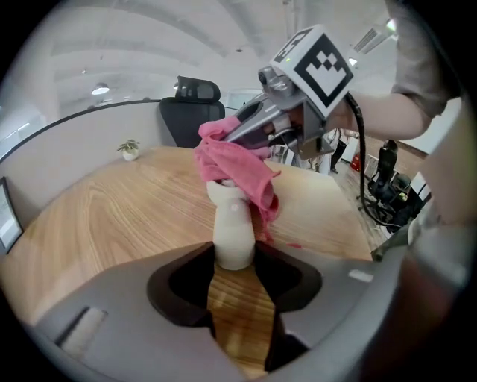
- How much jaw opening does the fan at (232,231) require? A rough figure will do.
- 0.04 m.
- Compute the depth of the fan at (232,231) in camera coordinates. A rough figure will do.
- 0.10 m.
